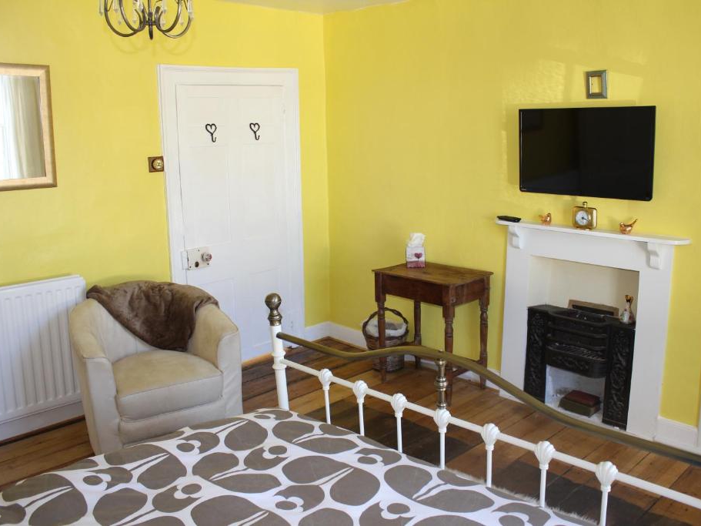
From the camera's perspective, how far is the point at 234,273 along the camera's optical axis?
4969 millimetres

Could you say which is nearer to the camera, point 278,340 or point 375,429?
point 278,340

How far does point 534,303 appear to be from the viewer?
431cm

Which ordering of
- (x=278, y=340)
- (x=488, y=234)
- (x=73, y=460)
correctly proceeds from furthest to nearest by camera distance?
(x=488, y=234)
(x=73, y=460)
(x=278, y=340)

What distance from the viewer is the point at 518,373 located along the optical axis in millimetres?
4377

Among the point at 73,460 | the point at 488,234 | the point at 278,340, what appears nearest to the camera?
the point at 278,340

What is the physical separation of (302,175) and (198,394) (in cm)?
215

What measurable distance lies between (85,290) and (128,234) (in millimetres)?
454

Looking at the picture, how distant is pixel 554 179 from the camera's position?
3.95m

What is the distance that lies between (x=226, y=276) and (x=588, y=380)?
2.47 m

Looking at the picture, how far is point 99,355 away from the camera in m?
3.44

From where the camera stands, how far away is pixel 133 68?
4256mm

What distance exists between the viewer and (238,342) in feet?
12.5

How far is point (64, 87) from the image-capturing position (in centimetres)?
399

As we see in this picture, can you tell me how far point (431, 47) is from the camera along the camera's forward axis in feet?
14.9

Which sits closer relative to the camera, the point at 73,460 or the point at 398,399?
the point at 398,399

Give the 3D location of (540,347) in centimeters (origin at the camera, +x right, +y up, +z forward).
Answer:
(114, -51, 423)

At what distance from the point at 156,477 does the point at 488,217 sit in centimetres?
278

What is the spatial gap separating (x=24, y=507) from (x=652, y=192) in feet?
10.2

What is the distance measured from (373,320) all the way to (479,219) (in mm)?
1176

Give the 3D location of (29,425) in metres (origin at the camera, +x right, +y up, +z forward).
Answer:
(-1.82, -0.92, 4.04)

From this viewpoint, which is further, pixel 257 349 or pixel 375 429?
pixel 257 349

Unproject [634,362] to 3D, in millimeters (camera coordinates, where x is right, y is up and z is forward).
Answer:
(1527, -534, 3786)
